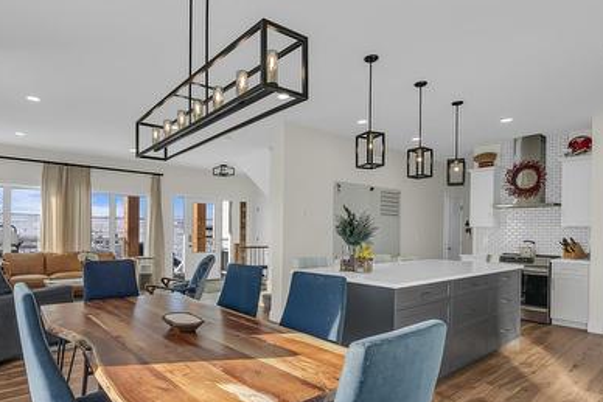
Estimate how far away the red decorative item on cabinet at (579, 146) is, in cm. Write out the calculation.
Edge pixels: (566, 146), (592, 146)
Real size ≈ 34.7 cm
Size in the image = 592 − 566 = 26 px
Focal length ≈ 390 px
Distance from the camera = focal length × real size ÷ size in the image = 390 × 34.7 ÷ 26 = 520.5 cm
